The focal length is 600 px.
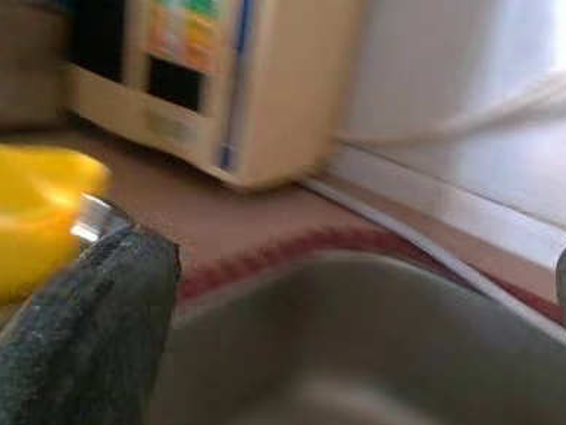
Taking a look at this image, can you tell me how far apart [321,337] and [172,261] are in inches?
15.41

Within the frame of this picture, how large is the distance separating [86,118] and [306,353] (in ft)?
0.939

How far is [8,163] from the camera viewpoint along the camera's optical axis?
13.51 inches

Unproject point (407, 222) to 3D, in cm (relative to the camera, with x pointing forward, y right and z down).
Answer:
(52.1, 11.1, 0.9)

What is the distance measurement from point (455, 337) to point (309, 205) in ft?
0.536

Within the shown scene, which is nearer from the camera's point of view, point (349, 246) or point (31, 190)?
point (31, 190)

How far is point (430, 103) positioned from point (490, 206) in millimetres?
106

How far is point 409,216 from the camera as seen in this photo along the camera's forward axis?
531mm

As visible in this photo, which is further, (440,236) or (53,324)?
(440,236)

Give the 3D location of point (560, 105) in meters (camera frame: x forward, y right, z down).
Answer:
(0.458, 0.220, -0.085)

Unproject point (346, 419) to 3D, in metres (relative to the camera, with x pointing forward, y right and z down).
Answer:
(0.482, 0.052, 0.171)

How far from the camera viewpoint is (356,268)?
18.28 inches

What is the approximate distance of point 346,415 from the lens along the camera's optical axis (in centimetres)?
48.4

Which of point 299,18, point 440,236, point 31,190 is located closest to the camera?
point 31,190

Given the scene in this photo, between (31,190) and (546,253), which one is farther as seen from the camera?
(546,253)

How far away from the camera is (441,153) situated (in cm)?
52.4

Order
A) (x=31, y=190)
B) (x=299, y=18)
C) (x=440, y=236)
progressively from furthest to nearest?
(x=440, y=236)
(x=299, y=18)
(x=31, y=190)

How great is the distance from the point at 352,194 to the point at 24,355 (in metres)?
0.498

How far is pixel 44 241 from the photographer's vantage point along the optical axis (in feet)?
0.915

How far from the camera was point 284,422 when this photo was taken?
46.7 cm

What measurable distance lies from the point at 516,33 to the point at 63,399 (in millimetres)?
488

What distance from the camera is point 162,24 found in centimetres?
46.5

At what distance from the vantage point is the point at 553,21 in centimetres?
45.3
